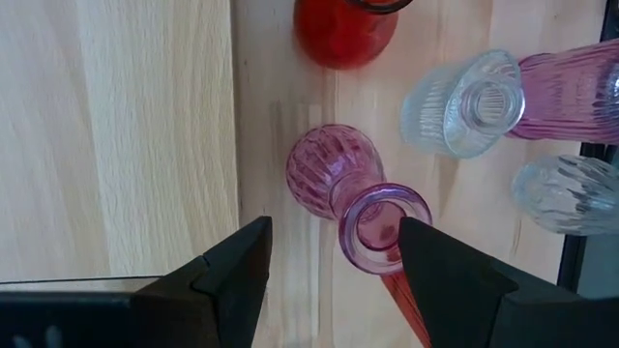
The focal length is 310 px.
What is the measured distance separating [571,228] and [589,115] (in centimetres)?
9.0

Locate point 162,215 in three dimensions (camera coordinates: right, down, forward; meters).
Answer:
(-0.097, 0.025, 0.204)

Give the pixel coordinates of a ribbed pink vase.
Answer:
(334, 179)

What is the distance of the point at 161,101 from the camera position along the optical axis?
0.623 ft

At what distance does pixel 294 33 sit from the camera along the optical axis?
23.0cm

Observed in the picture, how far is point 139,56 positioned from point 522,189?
29.4 cm

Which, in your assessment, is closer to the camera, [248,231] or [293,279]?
[248,231]

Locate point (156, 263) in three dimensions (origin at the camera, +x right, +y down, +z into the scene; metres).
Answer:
(-0.104, 0.058, 0.209)

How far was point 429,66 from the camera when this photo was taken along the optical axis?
9.63 inches

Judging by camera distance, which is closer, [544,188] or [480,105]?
[480,105]

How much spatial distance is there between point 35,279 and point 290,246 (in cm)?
17.5

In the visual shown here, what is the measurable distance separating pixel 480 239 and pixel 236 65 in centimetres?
25.3

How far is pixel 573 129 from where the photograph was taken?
18.7 cm

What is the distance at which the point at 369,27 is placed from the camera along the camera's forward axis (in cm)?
17.2

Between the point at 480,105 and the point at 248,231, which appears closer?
the point at 248,231

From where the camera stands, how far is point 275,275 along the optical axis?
0.883ft

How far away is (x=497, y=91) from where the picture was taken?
17.7 centimetres

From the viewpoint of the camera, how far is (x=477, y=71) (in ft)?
0.595
